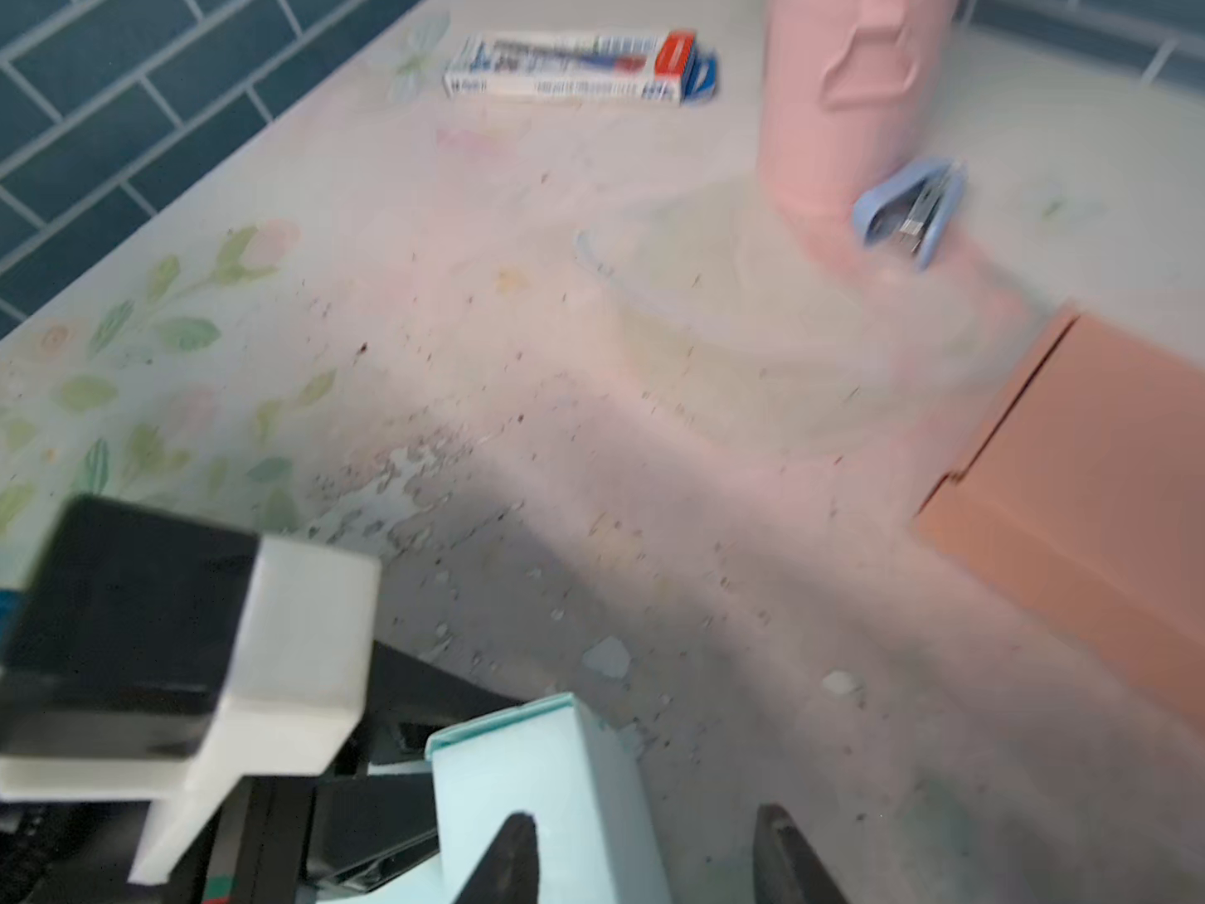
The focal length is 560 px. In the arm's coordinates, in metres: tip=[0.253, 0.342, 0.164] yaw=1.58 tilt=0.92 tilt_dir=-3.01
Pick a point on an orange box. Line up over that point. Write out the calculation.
Orange box: pixel (1196, 530)
Going straight down, the gripper lands at: (693, 817)
Gap right in the picture ≈ 0.192 m
Gap up in the picture ≈ 0.088 m
Picture right, in the arm's axes = (cos(yaw), sin(yaw)) = (cos(1.58), sin(1.58)) = (-0.009, 1.000)
Picture up, in the arm's axes = (-sin(yaw), cos(yaw)) = (-1.000, -0.009)
Move = gap right × picture right + gap up × picture up = 0.192 × (-0.009, 1.000) + 0.088 × (-1.000, -0.009) = (-0.090, 0.191) m
Target = tip + move = (0.253, 0.342) + (-0.090, 0.191) = (0.163, 0.533) m
Length of the move = √((-0.090)² + 0.191²) = 0.211 m
Already lined up (within 0.02 m)? 0.211 ≥ 0.02, so no
